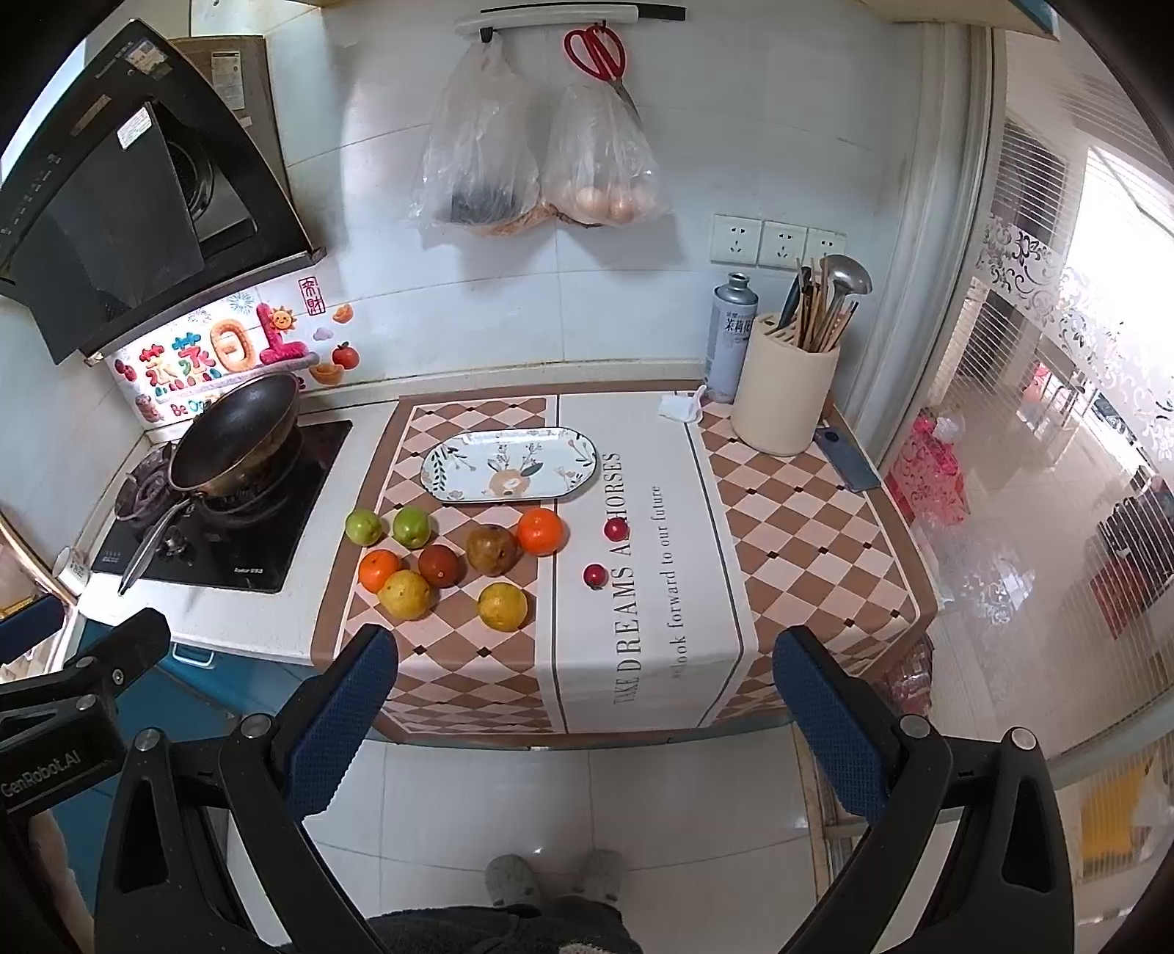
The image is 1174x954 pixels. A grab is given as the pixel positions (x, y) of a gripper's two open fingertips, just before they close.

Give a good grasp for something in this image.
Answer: [[464, 557], [520, 545]]

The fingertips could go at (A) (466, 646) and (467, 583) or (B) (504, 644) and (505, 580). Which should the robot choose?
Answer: B

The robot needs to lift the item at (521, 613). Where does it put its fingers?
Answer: [[474, 622], [534, 600]]

